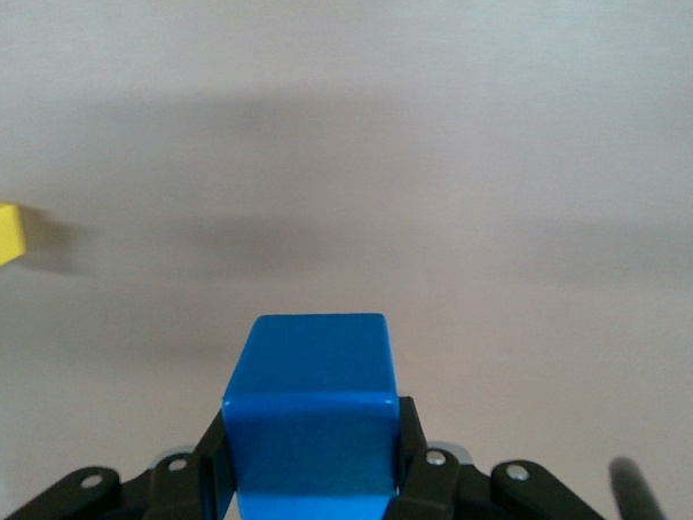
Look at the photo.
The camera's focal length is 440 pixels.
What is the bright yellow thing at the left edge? Part of a yellow block
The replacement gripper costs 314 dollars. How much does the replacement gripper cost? 314 dollars
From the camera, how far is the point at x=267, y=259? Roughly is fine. I'd say 16in.
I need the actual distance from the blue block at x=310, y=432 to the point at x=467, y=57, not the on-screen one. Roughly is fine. It comes to 11in.
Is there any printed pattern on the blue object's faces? No, its faces are plain and smooth with no printed pattern.
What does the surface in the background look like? It is a plain, pale grey surface with soft shadows on it.
